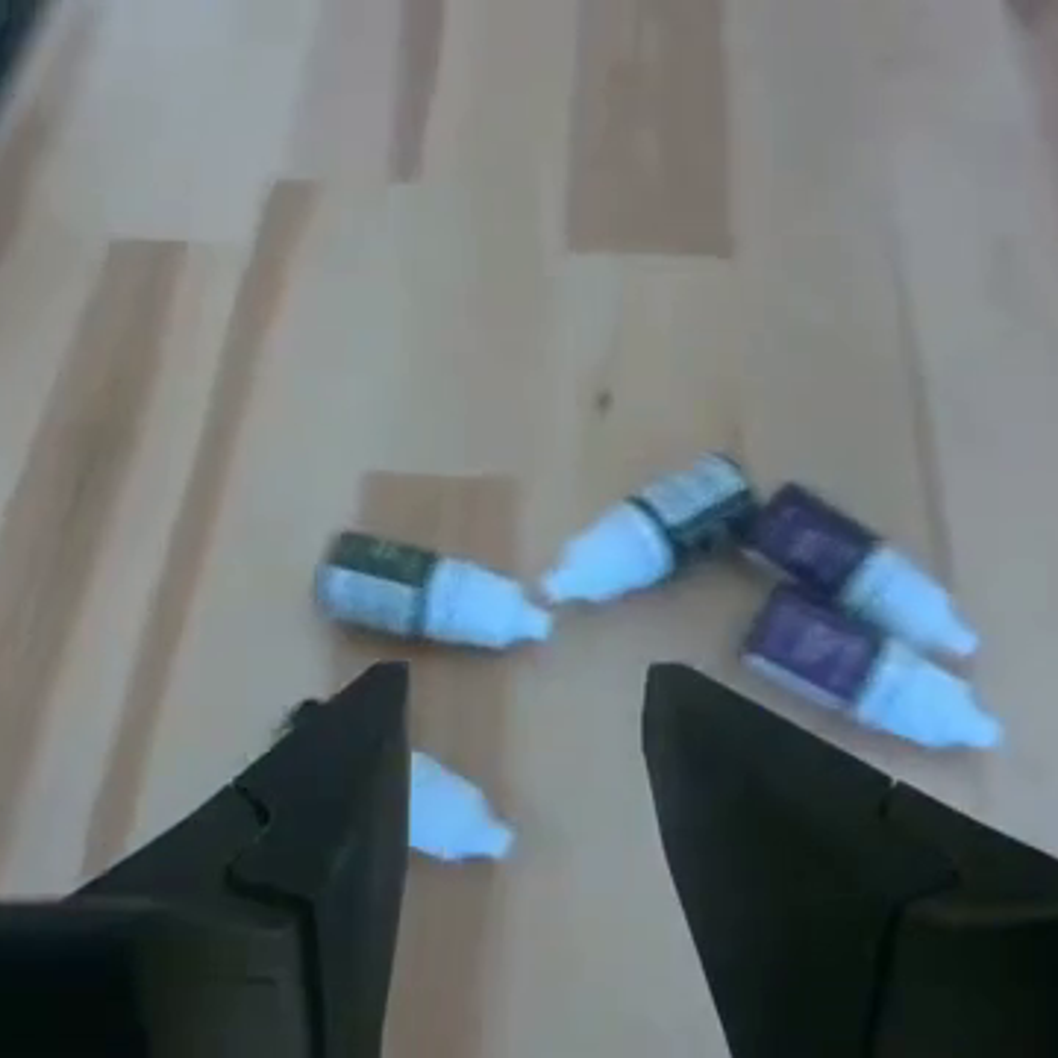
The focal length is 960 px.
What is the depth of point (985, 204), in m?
0.259
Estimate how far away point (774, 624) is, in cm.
18.8
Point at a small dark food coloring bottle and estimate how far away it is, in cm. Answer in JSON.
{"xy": [686, 515], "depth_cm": 19.9}
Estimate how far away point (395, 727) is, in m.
0.089
